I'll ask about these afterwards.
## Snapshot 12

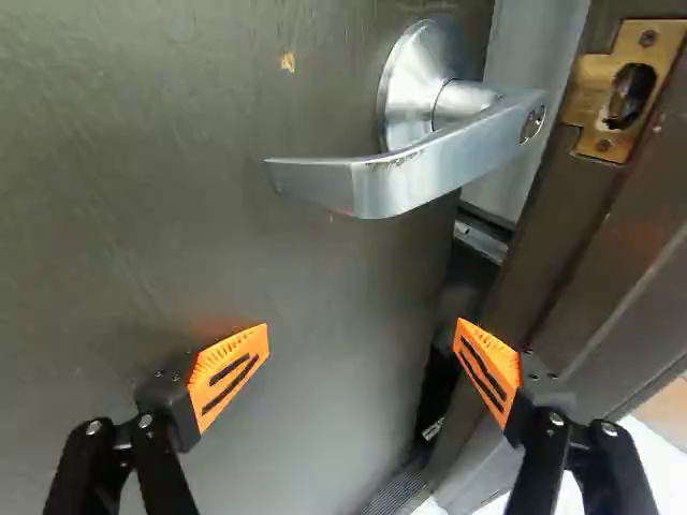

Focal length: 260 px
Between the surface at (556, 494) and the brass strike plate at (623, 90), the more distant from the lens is the brass strike plate at (623, 90).
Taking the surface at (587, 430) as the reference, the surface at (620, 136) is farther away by 4.3 centimetres.
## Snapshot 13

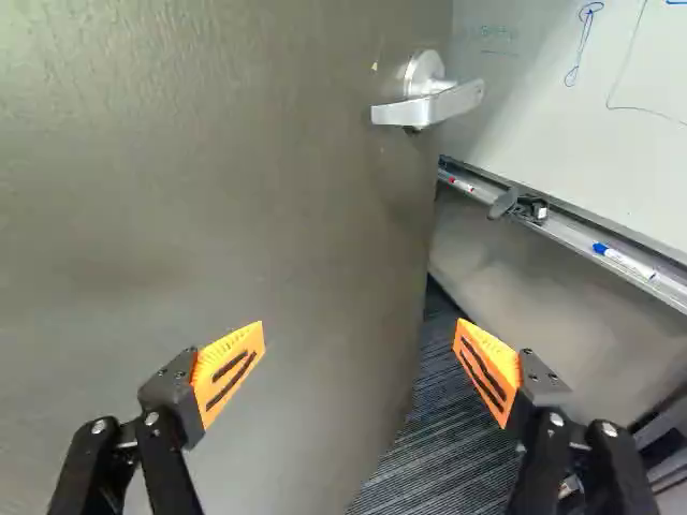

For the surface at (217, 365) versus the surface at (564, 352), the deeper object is the surface at (564, 352).
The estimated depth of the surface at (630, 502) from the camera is 7.4 centimetres.
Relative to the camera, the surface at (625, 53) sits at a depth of 44.6 centimetres.
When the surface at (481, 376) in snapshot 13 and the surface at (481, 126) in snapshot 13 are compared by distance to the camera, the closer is the surface at (481, 376) in snapshot 13.
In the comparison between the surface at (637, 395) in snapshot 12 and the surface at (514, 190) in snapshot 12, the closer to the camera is the surface at (637, 395) in snapshot 12.
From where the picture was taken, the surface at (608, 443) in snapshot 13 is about 9.2 centimetres away.
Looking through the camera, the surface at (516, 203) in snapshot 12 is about 53.5 centimetres away.
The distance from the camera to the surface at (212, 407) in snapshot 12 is 13.1 centimetres.
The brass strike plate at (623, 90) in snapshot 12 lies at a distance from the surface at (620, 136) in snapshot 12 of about 2.4 centimetres.
